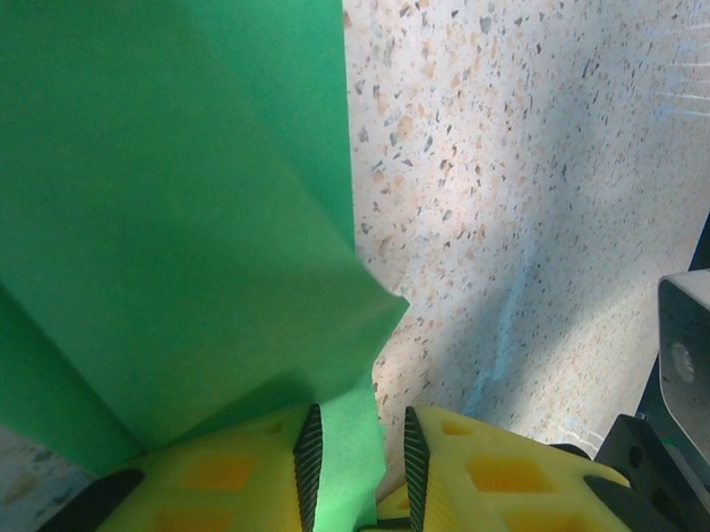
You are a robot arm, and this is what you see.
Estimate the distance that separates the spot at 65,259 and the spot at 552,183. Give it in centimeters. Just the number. 14.1
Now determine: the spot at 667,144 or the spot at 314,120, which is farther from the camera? spot at 667,144
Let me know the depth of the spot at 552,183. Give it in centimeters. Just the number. 14.8
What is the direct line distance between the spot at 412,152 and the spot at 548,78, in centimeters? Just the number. 6.1
